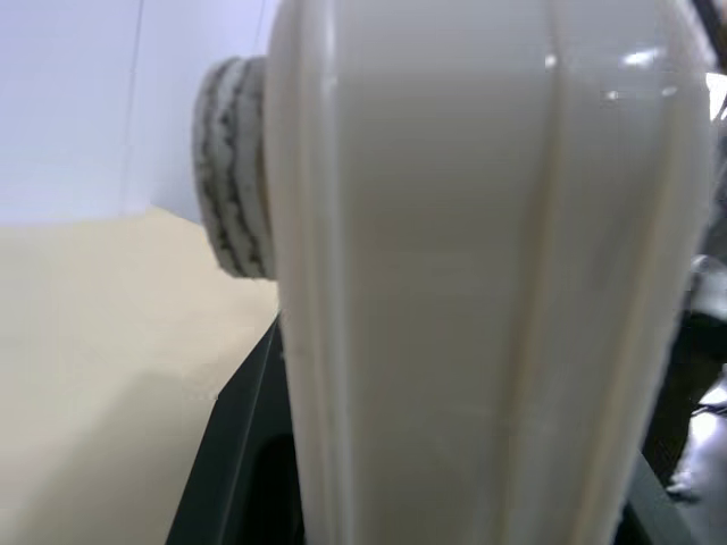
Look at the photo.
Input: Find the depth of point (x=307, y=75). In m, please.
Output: 0.054 metres
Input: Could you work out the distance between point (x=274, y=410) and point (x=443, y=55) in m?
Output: 0.053 metres
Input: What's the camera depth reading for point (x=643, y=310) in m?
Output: 0.061 metres
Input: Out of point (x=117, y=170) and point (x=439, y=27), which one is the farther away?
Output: point (x=117, y=170)
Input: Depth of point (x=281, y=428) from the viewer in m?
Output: 0.063 metres
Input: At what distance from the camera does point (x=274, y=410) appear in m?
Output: 0.065 metres
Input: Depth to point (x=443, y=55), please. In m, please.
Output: 0.055 metres
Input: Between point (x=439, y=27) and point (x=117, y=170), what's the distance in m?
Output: 0.745 metres
